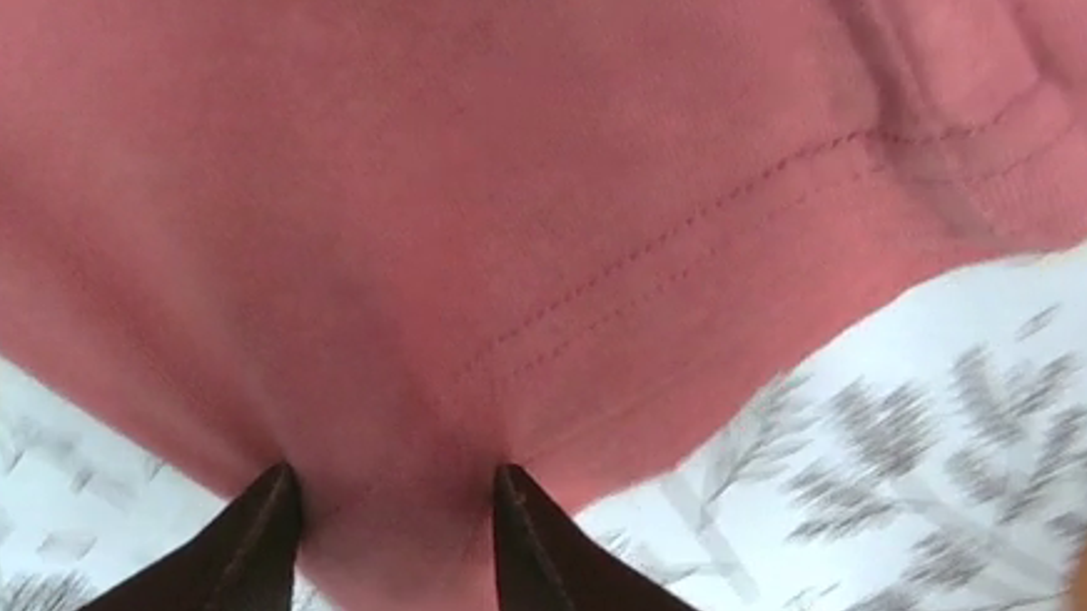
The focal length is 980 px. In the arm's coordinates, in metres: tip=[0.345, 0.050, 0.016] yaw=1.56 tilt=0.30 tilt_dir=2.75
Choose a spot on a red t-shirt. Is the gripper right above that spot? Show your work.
Red t-shirt: pixel (402, 120)
Where the gripper would land: (393, 483)
Gap right in the image ≈ 0.001 m
Gap up in the image ≈ 0.056 m
Image right, in the arm's axes = (cos(yaw), sin(yaw)) = (cos(1.56), sin(1.56)) = (0.011, 1.000)
Image up, in the arm's axes = (-sin(yaw), cos(yaw)) = (-1.000, 0.011)
Move = gap right × image right + gap up × image up = 0.001 × (0.011, 1.000) + 0.056 × (-1.000, 0.011) = (-0.056, 0.002) m
Target = tip + move = (0.345, 0.050) + (-0.056, 0.002) = (0.289, 0.052) m
Distance to move = √((-0.056)² + 0.002²) = 0.056 m
Lined up (within 0.02 m)? 0.056 ≥ 0.02, so no
